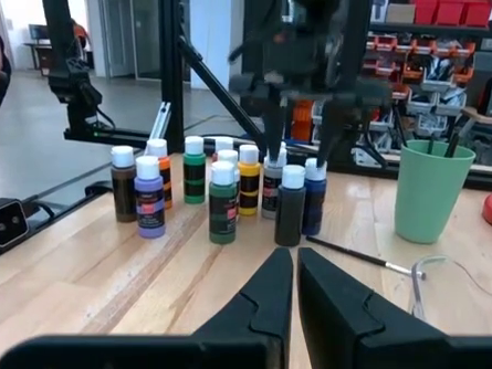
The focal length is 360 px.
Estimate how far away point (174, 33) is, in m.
0.69
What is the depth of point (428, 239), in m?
0.47
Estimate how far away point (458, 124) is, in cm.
233.3
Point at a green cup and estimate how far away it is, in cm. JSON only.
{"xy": [433, 172], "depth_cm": 42.5}
